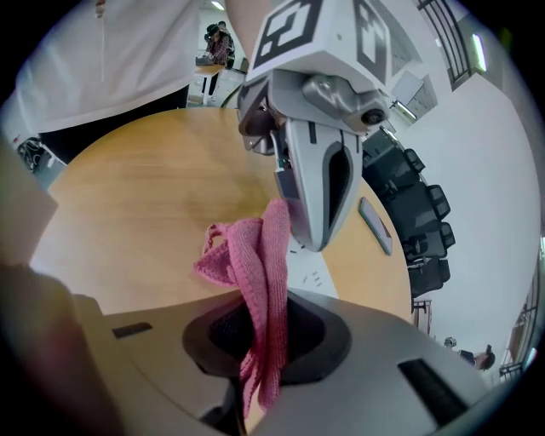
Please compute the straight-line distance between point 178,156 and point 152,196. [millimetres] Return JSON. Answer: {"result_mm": 72}
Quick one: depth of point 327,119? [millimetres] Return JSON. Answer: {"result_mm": 70}
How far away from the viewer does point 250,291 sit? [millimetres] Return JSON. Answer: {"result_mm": 76}
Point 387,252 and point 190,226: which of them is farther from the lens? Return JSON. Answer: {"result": "point 387,252"}
